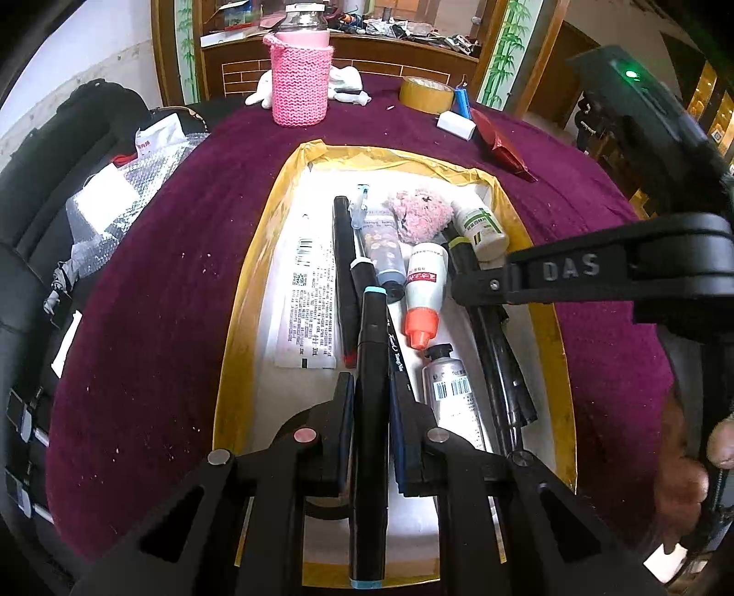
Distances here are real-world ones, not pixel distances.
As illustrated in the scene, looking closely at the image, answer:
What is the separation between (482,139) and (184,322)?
0.480 m

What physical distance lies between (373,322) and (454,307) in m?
0.080

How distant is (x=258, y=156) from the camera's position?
266 mm

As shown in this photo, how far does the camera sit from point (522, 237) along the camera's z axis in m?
0.190

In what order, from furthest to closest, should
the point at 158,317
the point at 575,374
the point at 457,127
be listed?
the point at 457,127 > the point at 575,374 > the point at 158,317

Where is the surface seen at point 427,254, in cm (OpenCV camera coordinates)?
(4.0, -3.7, 18.3)

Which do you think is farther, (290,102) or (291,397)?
(290,102)

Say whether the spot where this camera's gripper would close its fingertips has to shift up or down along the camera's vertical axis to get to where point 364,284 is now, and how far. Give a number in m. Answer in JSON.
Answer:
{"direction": "up", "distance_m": 0.050}

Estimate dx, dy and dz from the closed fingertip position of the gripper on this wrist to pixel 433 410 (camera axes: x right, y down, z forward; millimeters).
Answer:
(35, 18, 9)

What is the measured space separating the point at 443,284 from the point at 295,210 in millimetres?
124

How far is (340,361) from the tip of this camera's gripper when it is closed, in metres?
0.036

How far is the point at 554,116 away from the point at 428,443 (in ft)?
16.921

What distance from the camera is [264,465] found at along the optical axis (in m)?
0.070

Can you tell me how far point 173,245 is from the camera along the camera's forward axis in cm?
19.2

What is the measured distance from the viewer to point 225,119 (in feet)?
1.025

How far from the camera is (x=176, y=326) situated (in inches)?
6.31

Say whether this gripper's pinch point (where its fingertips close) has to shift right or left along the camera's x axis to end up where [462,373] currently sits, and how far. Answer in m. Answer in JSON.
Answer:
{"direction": "right", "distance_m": 0.053}

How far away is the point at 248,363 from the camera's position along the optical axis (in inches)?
5.33

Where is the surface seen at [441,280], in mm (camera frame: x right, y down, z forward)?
(47, -19, 176)

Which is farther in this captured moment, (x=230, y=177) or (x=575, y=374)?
(x=230, y=177)

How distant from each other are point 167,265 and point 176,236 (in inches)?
1.27

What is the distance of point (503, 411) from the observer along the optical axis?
14.2 centimetres

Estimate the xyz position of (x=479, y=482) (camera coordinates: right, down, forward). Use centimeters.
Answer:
(2.9, 4.4, 5.9)

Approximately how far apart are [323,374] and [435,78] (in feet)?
3.974

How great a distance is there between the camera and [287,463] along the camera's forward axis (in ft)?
0.218

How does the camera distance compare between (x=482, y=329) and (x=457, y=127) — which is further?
(x=457, y=127)

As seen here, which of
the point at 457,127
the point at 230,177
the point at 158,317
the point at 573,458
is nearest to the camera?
the point at 573,458
